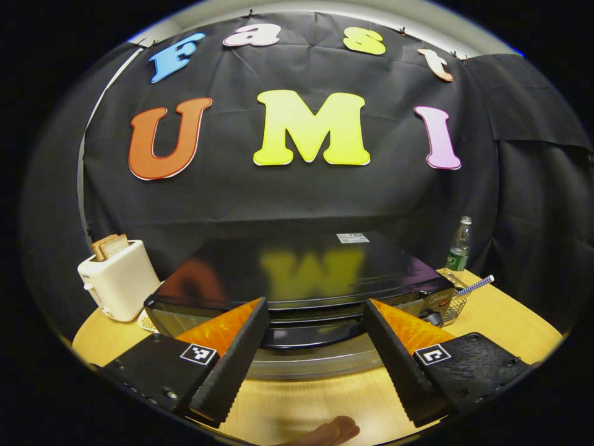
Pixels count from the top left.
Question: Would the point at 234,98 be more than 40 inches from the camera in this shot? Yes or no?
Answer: No

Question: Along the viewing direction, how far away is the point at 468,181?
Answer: 20.2 inches

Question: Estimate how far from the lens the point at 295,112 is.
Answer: 18.8 inches

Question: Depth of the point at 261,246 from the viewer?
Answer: 11.0 inches

